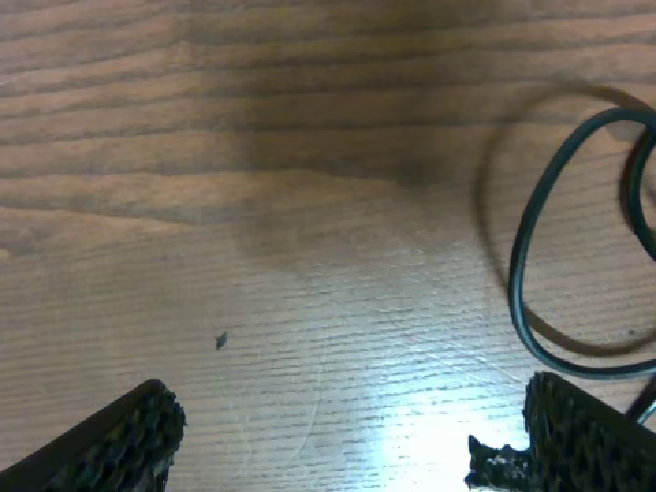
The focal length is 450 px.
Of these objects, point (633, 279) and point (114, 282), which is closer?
point (633, 279)

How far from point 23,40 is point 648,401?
0.913 ft

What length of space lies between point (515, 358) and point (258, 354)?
0.329 feet

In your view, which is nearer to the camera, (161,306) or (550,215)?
(550,215)

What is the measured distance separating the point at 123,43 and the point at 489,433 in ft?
0.681

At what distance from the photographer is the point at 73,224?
18.3cm

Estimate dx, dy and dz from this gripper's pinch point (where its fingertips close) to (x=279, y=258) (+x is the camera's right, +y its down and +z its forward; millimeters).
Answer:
(-22, -29, 79)

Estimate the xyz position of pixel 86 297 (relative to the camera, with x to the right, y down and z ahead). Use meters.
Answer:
(-0.098, 0.021, 0.185)

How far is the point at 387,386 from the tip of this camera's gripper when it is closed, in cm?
8.4

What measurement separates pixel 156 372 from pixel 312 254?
0.081m

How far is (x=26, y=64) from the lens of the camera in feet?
0.585

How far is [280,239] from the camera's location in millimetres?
173

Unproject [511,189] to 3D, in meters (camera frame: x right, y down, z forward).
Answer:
(0.068, -0.021, 0.161)

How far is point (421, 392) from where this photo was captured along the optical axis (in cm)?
17.2

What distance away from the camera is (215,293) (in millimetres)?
178

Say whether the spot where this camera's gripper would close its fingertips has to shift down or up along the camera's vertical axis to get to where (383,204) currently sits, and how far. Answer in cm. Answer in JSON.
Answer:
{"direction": "up", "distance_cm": 5.0}

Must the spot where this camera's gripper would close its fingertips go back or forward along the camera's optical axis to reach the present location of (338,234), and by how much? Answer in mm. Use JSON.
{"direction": "forward", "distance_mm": 75}

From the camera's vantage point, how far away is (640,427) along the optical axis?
65 mm

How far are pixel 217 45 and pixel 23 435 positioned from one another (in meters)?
0.182

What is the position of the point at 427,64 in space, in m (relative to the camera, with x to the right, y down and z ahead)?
(0.036, -0.066, 0.160)

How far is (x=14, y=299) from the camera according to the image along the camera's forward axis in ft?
0.620

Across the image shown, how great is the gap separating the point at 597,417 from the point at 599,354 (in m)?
0.112

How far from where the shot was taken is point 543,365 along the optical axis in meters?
0.166

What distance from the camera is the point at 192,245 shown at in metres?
0.177
